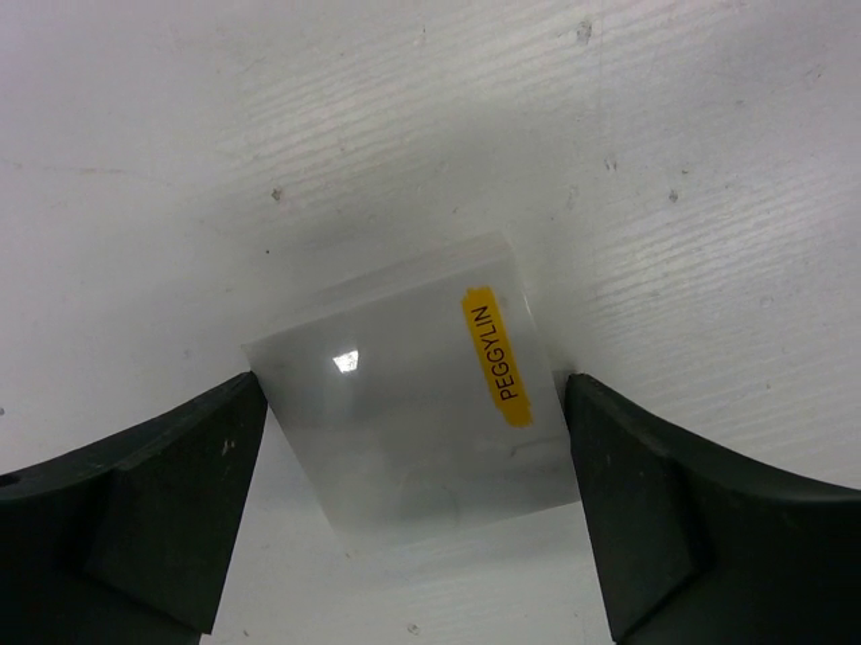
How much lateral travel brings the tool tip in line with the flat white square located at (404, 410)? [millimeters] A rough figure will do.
Left 2 mm

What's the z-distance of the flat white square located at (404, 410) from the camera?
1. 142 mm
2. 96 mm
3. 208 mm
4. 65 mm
1

